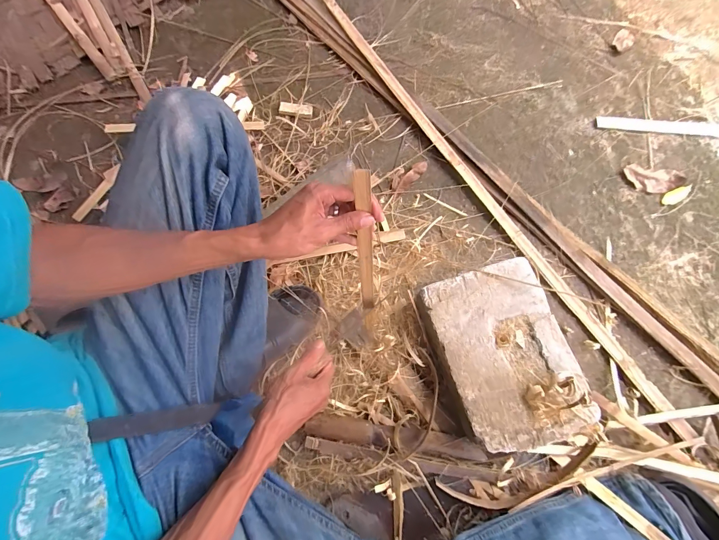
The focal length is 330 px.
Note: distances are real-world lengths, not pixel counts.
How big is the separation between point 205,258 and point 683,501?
2.587 feet

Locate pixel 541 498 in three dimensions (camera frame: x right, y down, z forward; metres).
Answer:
(0.289, 0.362, 0.517)

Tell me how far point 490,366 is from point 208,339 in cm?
42.1

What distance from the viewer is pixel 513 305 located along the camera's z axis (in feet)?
1.781

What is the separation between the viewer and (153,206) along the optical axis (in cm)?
35.8

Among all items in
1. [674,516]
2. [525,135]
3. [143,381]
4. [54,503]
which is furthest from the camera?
[525,135]

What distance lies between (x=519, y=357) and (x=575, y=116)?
567 mm

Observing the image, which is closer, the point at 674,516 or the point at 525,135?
the point at 674,516

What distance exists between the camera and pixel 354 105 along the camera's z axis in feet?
2.475

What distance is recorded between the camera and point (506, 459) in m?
0.540

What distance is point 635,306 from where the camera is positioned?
2.005 feet

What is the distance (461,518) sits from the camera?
1.785 ft

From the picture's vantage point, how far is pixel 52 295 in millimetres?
307

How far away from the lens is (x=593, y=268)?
2.079ft

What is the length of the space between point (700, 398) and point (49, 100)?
147.3 centimetres

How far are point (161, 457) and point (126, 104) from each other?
783 mm

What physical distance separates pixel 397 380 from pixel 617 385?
0.394 m

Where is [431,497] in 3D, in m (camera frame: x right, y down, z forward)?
(0.123, 0.388, 0.556)

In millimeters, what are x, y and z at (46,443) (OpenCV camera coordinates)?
(-223, 123, 233)

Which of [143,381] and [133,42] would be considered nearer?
[143,381]

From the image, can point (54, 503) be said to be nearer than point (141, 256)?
Yes

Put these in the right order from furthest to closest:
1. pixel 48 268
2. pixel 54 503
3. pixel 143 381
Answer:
pixel 143 381
pixel 48 268
pixel 54 503

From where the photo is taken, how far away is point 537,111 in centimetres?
73.3
